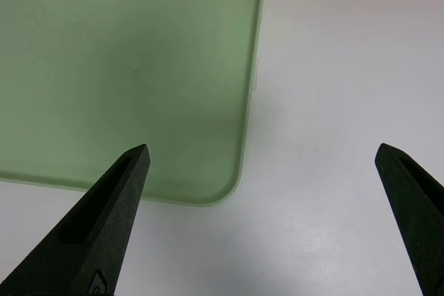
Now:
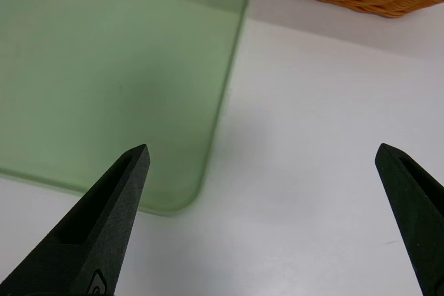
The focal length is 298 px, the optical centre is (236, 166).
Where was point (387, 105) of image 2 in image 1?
[442, 57]
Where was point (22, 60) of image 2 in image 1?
[25, 53]
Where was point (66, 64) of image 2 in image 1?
[72, 52]
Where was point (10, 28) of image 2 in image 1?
[5, 18]
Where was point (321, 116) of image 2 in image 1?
[364, 79]
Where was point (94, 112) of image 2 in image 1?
[111, 104]
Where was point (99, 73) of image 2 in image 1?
[110, 58]
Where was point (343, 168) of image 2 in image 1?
[393, 136]
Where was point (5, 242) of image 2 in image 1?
hidden
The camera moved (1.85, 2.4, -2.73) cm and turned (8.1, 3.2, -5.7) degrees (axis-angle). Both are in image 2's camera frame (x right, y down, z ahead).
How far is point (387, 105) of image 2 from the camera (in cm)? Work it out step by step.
Same point in image 1: (442, 57)
Lens distortion: small
Without the rotation = (442, 57) rotated by (-8.1, -3.2, 5.7) degrees = (419, 124)
Shift in x = 419 - 387 = 32 px
Pixels from centre = 419 - 236 = 183 px
Depth = (focal length * move right - pixels from centre * move ahead) / shift = (298 * 1.85 - 183 * (-2.73)) / 32 = (551.3 - (-499.59)) / 32 = 1050.89 / 32 = 32.8 cm
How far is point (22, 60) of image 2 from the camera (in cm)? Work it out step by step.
Same point in image 1: (25, 53)
Lens distortion: small
Without the rotation = (25, 53) rotated by (-8.1, -3.2, 5.7) degrees = (20, 75)
Shift in y = 75 - 60 = 15 px
Pixels from centre = 75 - 166 = -91 px
Depth = (focal length * move down - pixels from centre * move ahead) / shift = (298 * 2.4 - (-91) * (-2.73)) / 15 = (715.2 - 248.43) / 15 = 466.77 / 15 = 31.1 cm
